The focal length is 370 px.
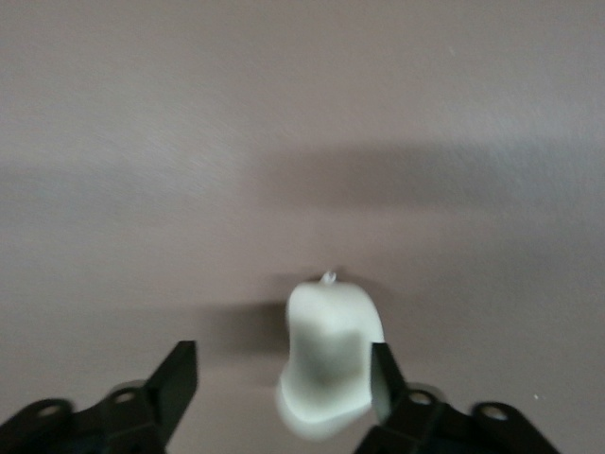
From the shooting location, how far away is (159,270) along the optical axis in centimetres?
18.8

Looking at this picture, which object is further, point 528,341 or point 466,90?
point 528,341

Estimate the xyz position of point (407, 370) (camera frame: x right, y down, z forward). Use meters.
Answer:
(0.055, 0.075, 0.197)

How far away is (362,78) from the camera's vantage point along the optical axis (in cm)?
17.3

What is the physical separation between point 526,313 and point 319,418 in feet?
0.40

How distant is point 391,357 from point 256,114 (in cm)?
12.3

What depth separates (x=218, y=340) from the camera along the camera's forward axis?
0.636 ft

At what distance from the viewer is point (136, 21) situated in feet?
0.55

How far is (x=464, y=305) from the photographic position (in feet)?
0.63

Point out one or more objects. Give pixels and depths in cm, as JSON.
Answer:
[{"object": "bun", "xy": [331, 354], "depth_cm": 16.3}]

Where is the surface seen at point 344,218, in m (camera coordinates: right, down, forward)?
(0.020, -0.007, 0.184)

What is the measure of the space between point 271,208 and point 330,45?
0.08 meters

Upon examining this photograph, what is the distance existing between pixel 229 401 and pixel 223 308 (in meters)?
0.05

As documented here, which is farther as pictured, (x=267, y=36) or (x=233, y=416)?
(x=233, y=416)

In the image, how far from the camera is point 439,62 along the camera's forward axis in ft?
0.56

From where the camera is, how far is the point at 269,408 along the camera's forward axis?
0.658ft

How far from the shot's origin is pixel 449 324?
0.19 meters
